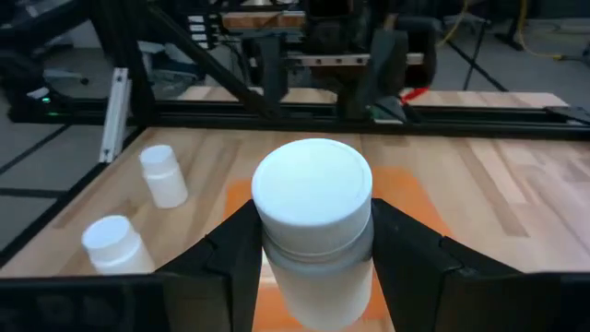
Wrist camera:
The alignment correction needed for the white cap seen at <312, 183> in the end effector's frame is 0.004 metres left and 0.013 metres up.
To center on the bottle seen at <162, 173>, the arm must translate left.
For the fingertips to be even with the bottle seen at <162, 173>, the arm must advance 0.216 metres.
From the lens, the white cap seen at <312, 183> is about 0.103 metres away.
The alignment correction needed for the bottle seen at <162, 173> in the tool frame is 0.157 metres left and 0.073 metres down.
